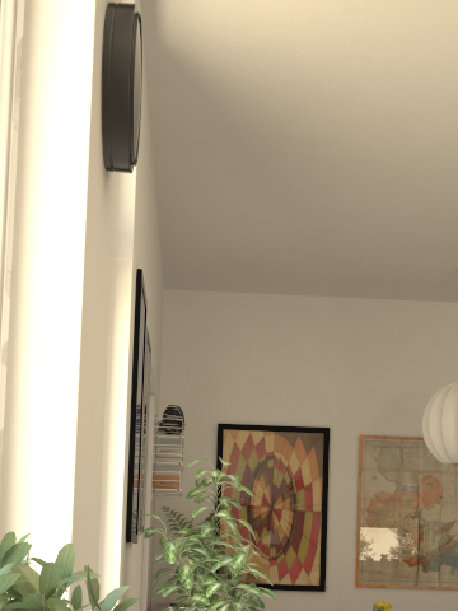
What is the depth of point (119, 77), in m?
2.56
